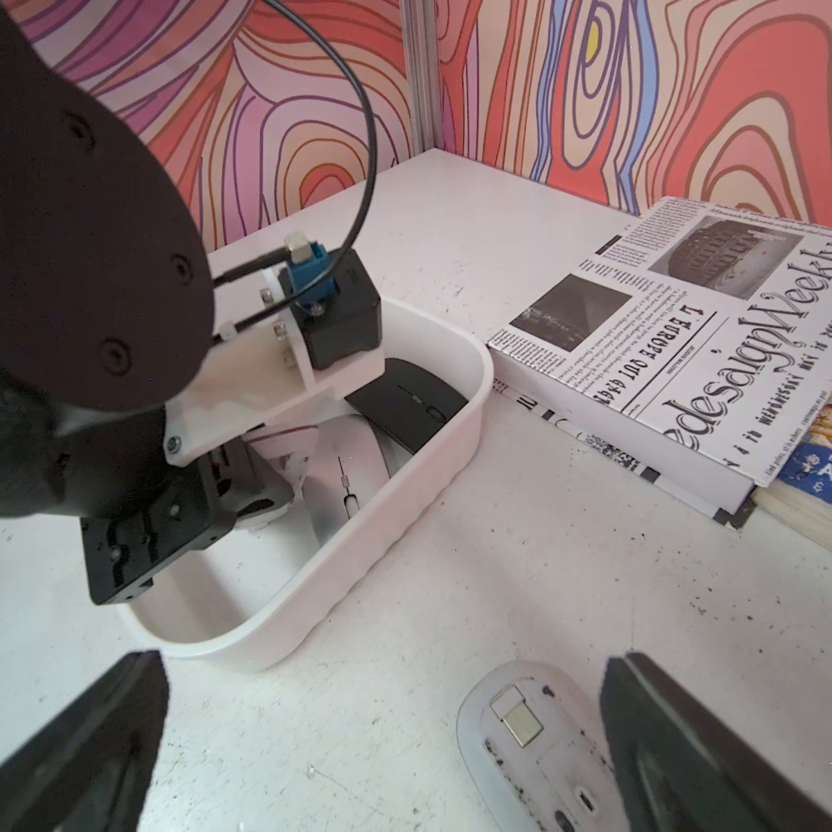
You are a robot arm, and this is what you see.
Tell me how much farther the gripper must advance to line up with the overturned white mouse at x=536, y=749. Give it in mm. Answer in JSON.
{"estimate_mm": 64}
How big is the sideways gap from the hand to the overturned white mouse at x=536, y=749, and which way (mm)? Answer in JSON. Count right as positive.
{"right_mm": 64}
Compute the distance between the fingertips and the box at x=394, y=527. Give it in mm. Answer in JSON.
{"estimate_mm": 181}
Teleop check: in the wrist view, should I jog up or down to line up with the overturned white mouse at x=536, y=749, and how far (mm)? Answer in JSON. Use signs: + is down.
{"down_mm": 133}
